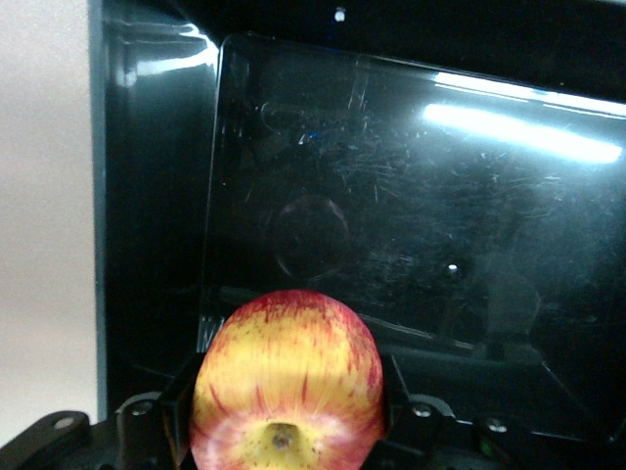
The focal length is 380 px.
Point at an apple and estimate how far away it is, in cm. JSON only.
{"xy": [288, 392], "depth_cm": 11.2}
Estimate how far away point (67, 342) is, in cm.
25.2
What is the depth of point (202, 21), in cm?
17.3
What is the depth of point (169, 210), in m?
0.172
